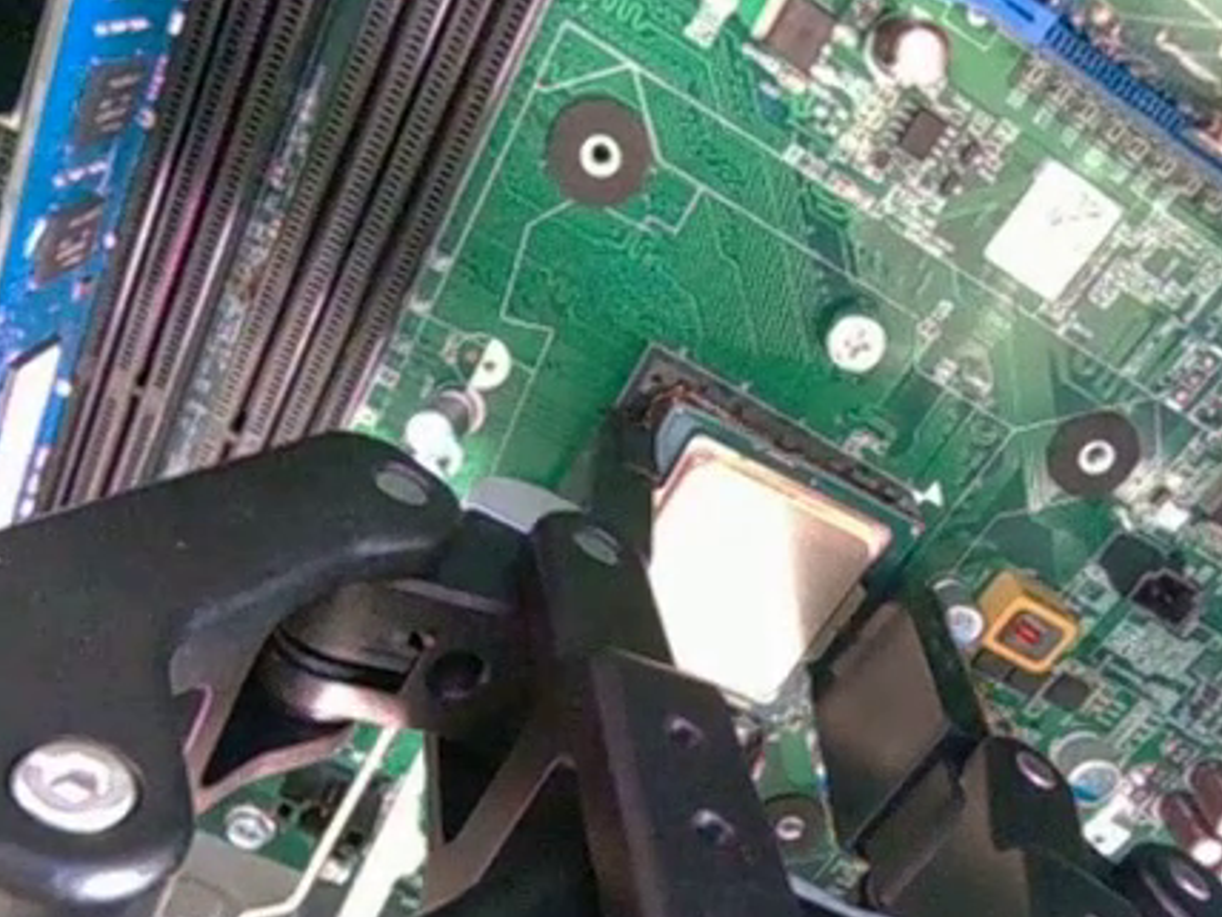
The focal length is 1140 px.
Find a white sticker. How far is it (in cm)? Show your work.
Pixel: (1063, 221)
Opposite edges: (1018, 207), (1088, 256)
Span in pixels = √((1088 - 1018)² + (256 - 207)²) = 85 px
Physical span ≈ 1.1 cm
Distance from the camera = focal length · physical span / span in pixels = 1140 · 1.1 / 85 = 14.8 cm
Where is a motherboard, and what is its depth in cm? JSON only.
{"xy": [1089, 301], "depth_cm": 14.1}
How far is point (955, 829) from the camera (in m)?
0.12
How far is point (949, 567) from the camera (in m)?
0.16
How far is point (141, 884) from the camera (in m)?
0.06
